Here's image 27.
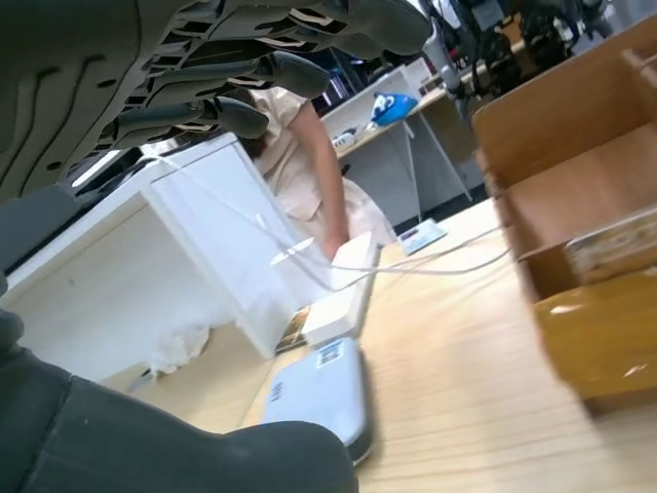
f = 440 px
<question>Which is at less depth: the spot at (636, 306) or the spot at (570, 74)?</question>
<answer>the spot at (636, 306)</answer>
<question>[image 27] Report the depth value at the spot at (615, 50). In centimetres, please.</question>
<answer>around 27.2cm</answer>
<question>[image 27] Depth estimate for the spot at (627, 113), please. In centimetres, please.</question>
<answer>around 28.9cm</answer>
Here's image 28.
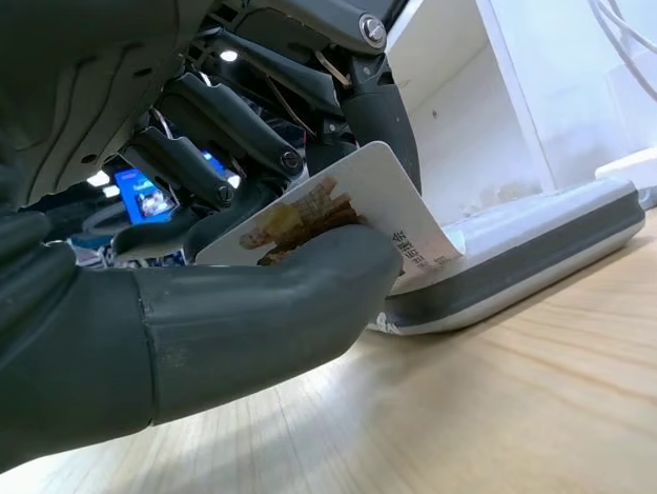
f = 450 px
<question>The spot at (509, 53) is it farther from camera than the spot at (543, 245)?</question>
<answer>yep</answer>
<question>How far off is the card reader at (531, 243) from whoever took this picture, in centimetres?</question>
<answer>around 15.7cm</answer>
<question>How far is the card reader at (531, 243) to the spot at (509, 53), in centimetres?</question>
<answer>around 24.5cm</answer>
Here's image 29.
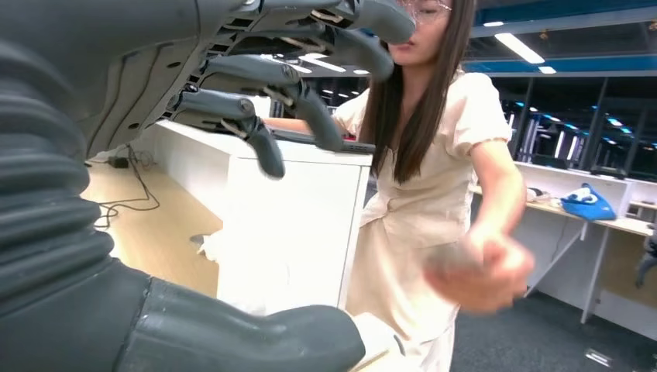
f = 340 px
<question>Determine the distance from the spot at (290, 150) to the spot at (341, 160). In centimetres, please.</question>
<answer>around 7.6cm</answer>
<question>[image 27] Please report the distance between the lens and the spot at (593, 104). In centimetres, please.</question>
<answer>around 28.9cm</answer>
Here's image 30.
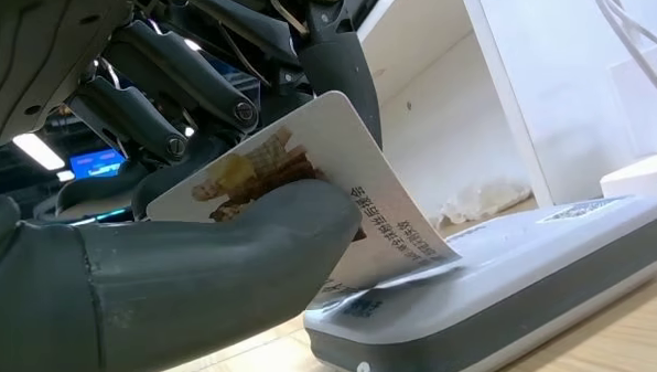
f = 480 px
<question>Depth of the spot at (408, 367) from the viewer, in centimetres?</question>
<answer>around 12.8cm</answer>
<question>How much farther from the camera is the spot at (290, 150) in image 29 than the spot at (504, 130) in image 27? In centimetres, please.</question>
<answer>6.3cm</answer>
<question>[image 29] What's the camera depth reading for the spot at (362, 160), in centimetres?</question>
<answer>around 43.8cm</answer>
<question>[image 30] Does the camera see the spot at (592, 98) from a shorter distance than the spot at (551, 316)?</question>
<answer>nope</answer>
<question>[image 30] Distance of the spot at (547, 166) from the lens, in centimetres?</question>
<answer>around 33.9cm</answer>
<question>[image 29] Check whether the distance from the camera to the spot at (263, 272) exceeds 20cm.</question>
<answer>yep</answer>
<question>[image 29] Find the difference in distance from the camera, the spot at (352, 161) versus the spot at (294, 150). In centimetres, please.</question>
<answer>around 5.6cm</answer>
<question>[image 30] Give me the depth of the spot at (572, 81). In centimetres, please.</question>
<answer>around 35.5cm</answer>
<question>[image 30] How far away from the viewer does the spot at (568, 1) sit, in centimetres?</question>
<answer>around 36.5cm</answer>
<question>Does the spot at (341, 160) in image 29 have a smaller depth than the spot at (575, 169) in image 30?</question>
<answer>nope</answer>
